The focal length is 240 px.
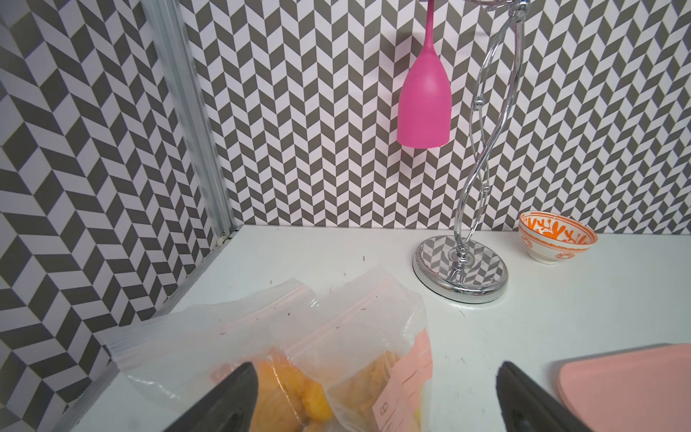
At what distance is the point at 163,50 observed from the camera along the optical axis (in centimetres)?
37.0

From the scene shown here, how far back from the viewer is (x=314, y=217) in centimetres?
53.7

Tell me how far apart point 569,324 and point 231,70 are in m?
0.619

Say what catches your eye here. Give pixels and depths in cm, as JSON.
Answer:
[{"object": "cookies", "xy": [295, 388], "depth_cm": 19.7}, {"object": "resealable bag", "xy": [261, 329], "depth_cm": 28.8}]

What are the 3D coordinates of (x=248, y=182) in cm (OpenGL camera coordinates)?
(-24.1, 9.1, -50.7)

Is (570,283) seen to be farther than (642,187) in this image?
No

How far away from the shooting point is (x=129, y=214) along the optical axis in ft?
1.079

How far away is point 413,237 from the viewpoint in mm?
485

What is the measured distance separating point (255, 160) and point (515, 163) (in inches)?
20.51

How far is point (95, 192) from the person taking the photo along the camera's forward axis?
0.948 feet

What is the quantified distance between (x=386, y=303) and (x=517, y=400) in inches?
10.22

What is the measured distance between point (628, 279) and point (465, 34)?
46.0 centimetres

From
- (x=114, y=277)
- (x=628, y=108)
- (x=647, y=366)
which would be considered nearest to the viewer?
(x=647, y=366)

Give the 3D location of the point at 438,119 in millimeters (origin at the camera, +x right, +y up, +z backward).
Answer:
(111, 150, -354)

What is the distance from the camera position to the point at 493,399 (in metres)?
0.235

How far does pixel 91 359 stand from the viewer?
277mm

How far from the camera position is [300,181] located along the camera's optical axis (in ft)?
1.659

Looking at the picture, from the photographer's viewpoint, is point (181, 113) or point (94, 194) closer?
point (94, 194)
